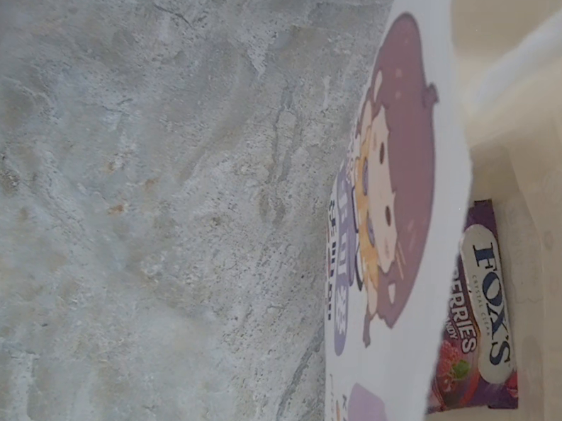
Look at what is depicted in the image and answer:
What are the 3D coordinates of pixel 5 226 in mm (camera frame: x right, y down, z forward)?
(-168, 8, 355)

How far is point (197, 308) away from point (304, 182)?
4.13 inches

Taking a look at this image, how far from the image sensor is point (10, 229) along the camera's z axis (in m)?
0.354

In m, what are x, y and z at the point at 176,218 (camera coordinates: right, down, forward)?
(-0.065, 0.004, 0.347)

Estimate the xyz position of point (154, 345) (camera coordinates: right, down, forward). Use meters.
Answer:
(-0.075, 0.080, 0.332)

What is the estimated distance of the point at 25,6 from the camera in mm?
385

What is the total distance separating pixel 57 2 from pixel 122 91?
0.262 ft

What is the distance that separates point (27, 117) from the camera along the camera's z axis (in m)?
0.369

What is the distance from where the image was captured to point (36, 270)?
347 millimetres

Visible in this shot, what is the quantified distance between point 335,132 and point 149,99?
13.2 cm

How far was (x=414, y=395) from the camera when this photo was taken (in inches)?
2.57

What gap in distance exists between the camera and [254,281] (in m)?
0.334

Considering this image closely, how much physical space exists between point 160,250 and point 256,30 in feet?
0.544

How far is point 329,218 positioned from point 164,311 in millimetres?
120

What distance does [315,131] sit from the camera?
0.352 metres

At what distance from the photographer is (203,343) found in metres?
0.330

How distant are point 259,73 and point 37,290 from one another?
0.640 ft

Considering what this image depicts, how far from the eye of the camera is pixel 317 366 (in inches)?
12.61
